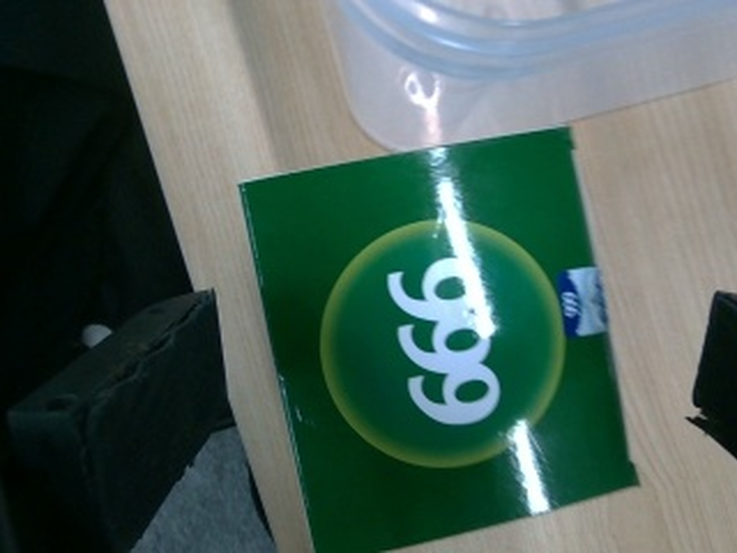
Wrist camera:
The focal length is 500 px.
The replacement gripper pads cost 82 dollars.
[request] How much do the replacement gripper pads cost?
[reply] 82 dollars
[request] please estimate depth for the green box seen at (441, 339)
Report lengths in inches. Digits only.
[reply] 4.3
[request] From the camera's point of view, which is nearer: the surface at (275, 164) or the surface at (97, 505)?
[reply] surface at (97, 505)
[request] How much is the distance from the surface at (664, 74) to the green box seen at (441, 339)? Report lengths in inches. Digits only.
[reply] 6.4
[request] what is distance between the surface at (210, 201) and the surface at (705, 102)
Report lengths in inches. Digits only.
[reply] 8.0
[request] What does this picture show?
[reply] It shows a shiny printed package and part of a see-through container on a wooden-looking surface, seen from between two gripper jaws.
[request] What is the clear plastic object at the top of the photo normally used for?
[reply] Holding or storing things
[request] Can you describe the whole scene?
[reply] A glossy green box with white digits inside a yellow-edged circle lies on a light wood-grain surface, with a clear plastic container just beyond it. Dark gripper jaws show at the left and right edges, and the area on the left beyond the surface is mostly dark.
